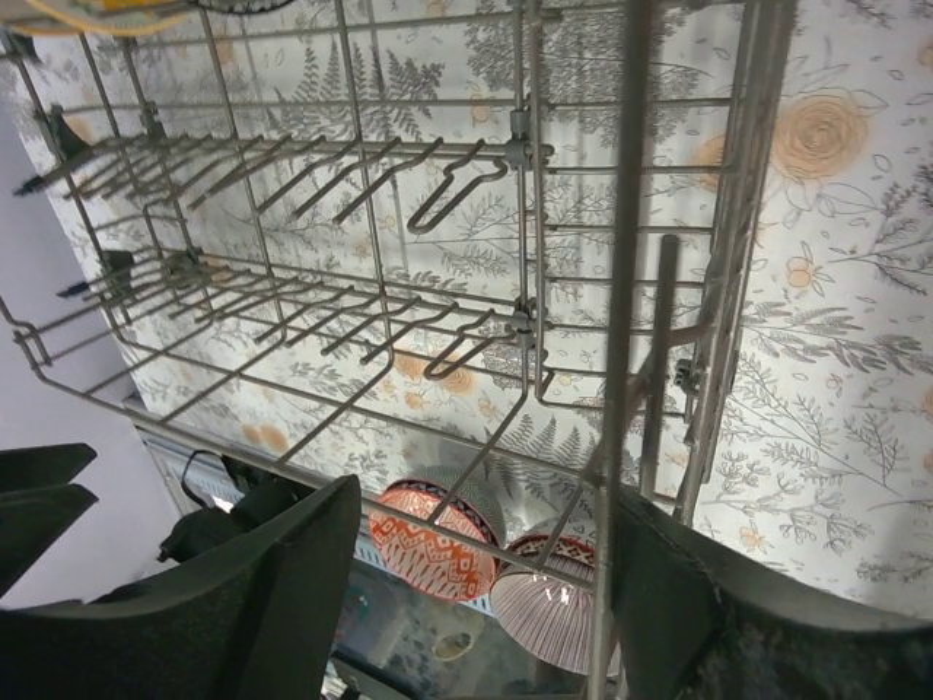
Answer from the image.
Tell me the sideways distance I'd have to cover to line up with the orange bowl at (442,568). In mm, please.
Left: 30 mm.
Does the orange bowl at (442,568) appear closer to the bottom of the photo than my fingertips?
Yes.
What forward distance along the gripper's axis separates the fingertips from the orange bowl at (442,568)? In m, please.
0.108 m.
